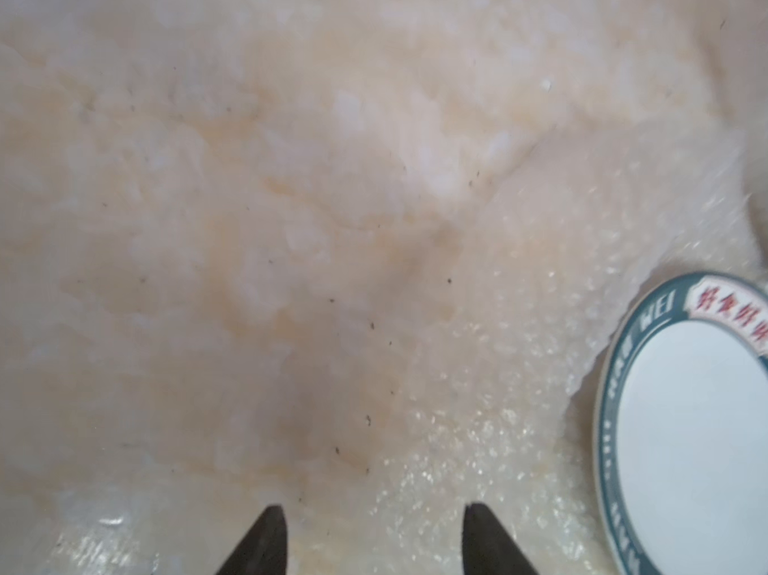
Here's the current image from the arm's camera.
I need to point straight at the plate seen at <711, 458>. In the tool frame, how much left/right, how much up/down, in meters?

right 0.180, down 0.068

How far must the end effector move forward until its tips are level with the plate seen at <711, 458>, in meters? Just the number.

0.084

